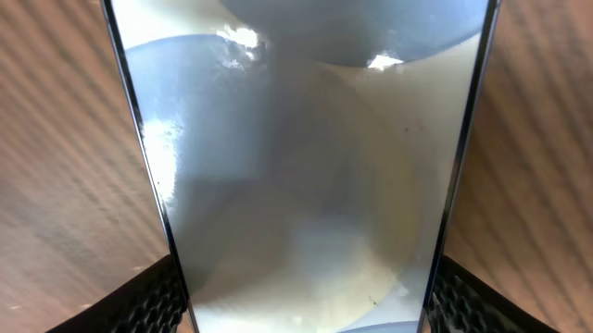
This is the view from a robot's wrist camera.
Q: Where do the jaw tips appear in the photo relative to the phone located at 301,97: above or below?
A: below
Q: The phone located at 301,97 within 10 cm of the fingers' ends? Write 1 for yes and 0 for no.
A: 1
